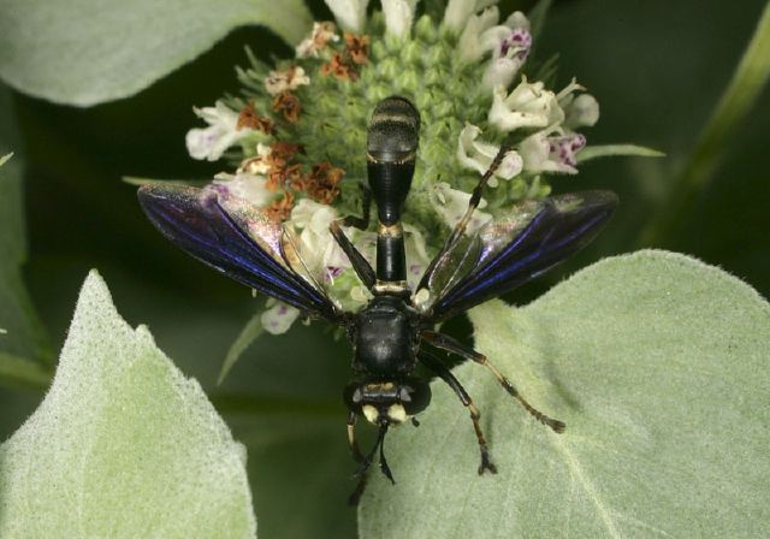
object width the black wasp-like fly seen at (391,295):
0.7 inches.
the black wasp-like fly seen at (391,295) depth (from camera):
2.7 inches.
